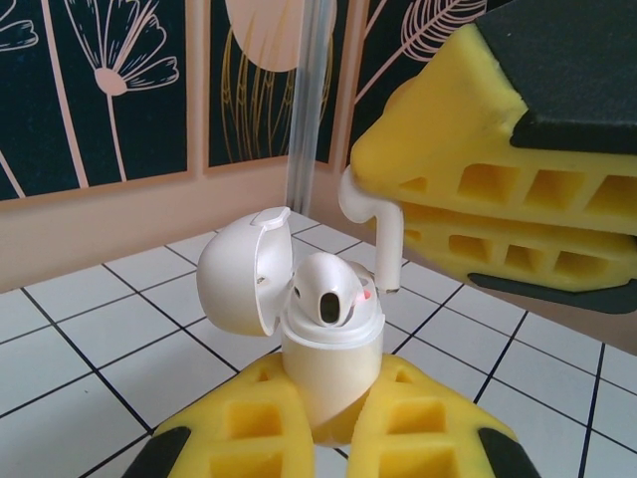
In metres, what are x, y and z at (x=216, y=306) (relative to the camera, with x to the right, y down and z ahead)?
(-0.019, 0.012, 0.075)

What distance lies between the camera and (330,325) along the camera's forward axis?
2.81 inches

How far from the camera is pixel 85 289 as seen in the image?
1.658 feet

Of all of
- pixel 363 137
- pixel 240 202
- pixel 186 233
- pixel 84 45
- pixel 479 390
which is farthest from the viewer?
pixel 240 202

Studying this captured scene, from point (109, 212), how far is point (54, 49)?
0.213 metres

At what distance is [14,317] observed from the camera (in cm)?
44.0

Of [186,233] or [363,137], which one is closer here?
[363,137]

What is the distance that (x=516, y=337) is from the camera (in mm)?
525

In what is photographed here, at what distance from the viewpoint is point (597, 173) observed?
6.8 centimetres

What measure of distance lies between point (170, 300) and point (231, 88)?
36.9 centimetres

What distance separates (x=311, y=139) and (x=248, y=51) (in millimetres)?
219

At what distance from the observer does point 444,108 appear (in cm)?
7.8

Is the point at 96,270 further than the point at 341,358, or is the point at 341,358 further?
the point at 96,270

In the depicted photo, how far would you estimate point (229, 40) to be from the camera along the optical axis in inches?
24.59

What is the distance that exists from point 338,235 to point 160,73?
404 millimetres

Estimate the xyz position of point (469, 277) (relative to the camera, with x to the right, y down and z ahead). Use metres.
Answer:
(0.041, 0.010, 0.106)

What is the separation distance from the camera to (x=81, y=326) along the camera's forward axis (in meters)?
0.441
